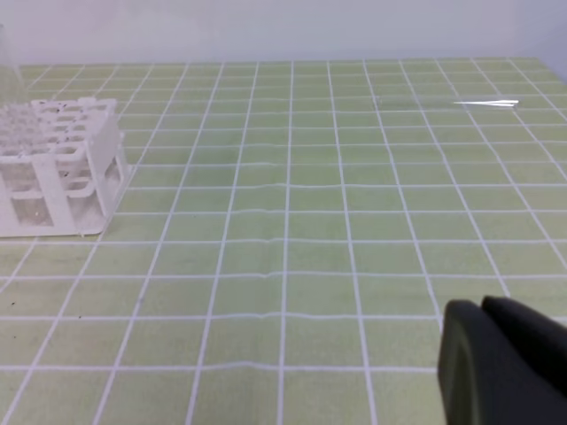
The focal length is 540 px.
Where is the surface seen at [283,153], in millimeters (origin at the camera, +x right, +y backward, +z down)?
(9, -500, -69)

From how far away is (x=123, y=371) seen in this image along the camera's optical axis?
11.74 inches

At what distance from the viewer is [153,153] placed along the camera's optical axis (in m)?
0.509

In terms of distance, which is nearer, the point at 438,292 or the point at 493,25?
the point at 438,292

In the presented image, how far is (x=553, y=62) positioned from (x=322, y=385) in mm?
606

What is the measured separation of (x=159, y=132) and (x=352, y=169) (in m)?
0.204

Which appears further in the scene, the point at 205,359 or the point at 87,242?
the point at 87,242

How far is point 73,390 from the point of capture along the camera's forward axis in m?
0.289

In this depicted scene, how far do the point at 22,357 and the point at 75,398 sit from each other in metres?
0.049

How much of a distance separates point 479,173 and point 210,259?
244 mm

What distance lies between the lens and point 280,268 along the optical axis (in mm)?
364

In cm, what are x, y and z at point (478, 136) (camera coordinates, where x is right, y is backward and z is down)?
(19.4, -51.5, -8.6)

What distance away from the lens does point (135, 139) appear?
21.09 inches

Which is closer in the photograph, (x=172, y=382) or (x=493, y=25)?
(x=172, y=382)

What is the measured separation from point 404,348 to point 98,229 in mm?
234

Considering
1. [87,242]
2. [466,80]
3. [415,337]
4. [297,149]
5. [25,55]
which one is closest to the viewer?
[415,337]

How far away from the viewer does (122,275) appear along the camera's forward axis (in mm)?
364

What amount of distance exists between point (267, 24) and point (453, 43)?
239mm

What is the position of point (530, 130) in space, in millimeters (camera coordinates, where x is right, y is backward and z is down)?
(246, -523, -94)

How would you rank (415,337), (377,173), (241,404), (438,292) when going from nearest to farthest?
(241,404) → (415,337) → (438,292) → (377,173)

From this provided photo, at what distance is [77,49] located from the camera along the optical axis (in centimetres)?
74.5

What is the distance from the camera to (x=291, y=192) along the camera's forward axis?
0.444 m

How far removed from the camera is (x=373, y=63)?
691 millimetres
